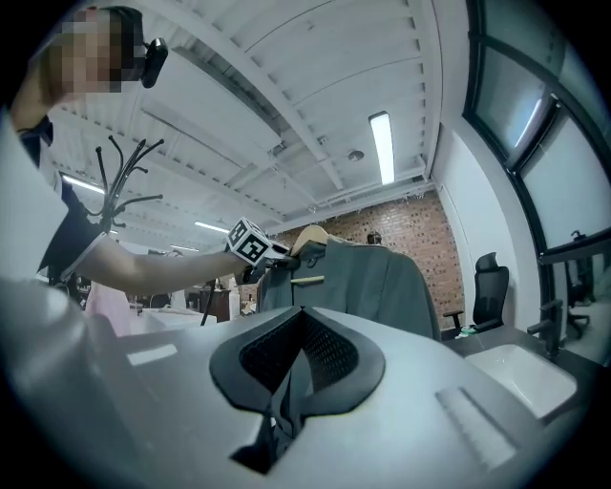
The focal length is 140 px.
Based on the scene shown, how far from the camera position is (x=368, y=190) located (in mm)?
2343

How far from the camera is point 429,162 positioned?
1696mm

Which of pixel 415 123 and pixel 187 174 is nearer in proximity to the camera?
pixel 415 123

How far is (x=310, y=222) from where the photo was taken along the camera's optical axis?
325.7 cm

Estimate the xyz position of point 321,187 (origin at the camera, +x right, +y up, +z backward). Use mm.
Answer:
(327, 989, -2645)

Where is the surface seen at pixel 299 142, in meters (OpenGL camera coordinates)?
(-0.064, 1.306, -1.734)

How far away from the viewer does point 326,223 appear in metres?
3.073

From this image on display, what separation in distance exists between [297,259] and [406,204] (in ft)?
8.897

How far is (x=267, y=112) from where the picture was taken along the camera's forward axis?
1271 mm

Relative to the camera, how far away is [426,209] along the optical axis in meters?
2.037

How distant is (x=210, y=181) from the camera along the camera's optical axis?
2.173m

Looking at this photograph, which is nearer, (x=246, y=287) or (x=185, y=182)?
(x=185, y=182)

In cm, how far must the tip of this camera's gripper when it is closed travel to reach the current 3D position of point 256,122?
161.8

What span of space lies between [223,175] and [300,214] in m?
1.922

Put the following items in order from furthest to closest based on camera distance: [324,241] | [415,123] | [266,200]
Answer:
[266,200]
[415,123]
[324,241]

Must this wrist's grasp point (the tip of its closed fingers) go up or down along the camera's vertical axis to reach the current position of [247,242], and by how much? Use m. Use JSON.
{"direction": "up", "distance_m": 0.048}

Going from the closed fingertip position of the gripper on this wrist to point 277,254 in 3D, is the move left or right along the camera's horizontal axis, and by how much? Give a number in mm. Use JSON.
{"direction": "left", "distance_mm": 61}

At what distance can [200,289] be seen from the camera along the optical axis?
1678 mm

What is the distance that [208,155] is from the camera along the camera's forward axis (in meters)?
1.712

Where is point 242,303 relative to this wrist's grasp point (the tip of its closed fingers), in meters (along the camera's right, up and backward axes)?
(-1.731, -1.762, -3.624)

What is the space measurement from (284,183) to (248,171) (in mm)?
644

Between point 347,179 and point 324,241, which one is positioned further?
point 347,179

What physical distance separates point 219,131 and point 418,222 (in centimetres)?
307.8

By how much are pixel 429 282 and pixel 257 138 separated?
10.083 feet

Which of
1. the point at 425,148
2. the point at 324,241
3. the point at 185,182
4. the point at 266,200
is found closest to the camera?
the point at 324,241

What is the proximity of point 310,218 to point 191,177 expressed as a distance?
2.474 m

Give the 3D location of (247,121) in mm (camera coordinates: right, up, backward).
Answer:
(-537, 1124, -1098)
